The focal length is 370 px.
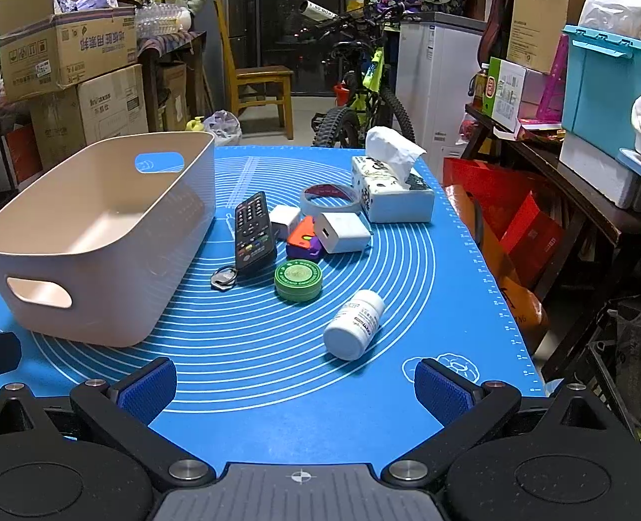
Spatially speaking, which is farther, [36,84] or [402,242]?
[36,84]

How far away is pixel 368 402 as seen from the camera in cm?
28.3

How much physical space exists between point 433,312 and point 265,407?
19.7cm

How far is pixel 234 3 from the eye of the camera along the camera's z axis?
2.261 metres

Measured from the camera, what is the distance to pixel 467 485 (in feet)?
0.162

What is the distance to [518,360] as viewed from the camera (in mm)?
317

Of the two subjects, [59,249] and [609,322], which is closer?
[59,249]

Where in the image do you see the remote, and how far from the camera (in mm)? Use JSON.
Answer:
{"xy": [254, 235], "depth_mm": 428}

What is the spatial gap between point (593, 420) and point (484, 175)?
1229mm

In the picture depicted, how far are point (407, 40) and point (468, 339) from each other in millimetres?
1842

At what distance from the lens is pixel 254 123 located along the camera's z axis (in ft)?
8.336

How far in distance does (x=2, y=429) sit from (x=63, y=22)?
45.68 inches

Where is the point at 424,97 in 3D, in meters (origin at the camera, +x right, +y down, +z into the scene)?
(0.477, -0.738, 1.529)

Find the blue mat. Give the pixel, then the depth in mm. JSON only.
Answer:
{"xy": [283, 405], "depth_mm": 278}

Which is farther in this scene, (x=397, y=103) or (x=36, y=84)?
(x=397, y=103)

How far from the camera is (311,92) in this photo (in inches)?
128.22

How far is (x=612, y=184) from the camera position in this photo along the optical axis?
0.625 m

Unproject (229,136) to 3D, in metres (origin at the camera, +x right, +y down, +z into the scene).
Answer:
(-0.500, -0.691, 1.950)

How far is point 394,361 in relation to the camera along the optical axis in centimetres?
31.8
